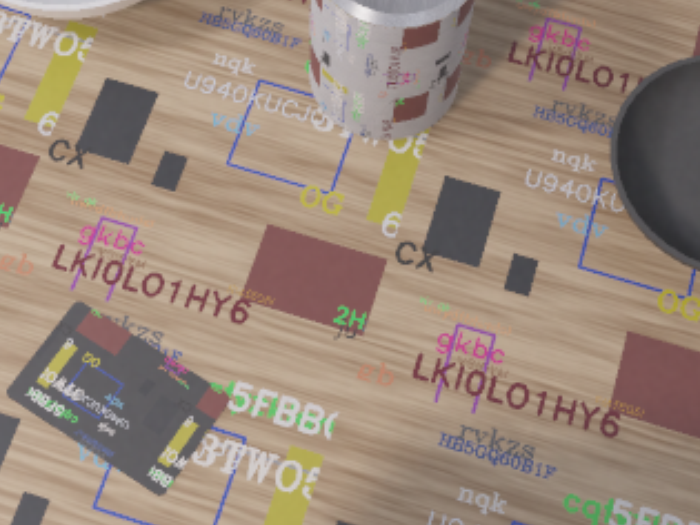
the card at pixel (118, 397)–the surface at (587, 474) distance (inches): 8.3
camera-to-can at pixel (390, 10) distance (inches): 24.6
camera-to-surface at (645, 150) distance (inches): 28.3
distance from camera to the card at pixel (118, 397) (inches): 26.3
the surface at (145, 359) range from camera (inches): 26.6
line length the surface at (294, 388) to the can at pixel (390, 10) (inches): 6.9
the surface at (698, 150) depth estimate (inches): 28.5
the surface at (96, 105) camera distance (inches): 28.6
